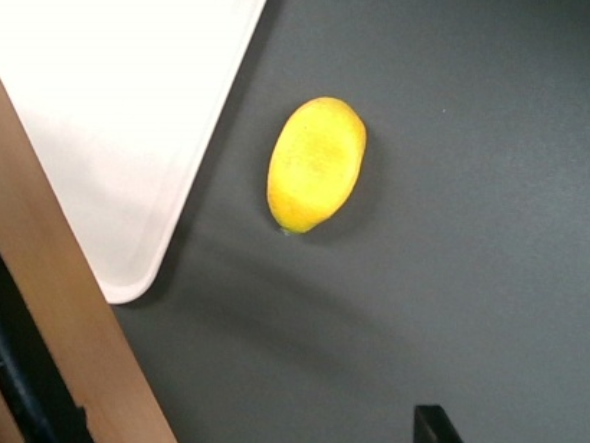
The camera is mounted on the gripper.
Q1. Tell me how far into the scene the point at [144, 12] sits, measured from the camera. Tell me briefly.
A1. Roughly 36.9 cm.

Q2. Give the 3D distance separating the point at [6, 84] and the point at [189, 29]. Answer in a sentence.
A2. It comes to 13.9 cm.

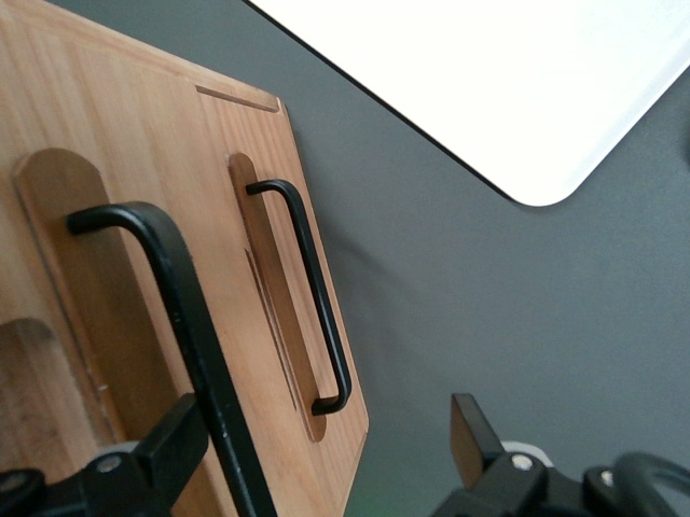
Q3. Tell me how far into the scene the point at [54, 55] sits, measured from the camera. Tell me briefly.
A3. Roughly 15.1 cm.

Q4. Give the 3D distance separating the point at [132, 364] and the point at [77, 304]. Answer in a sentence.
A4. It comes to 2.9 cm.

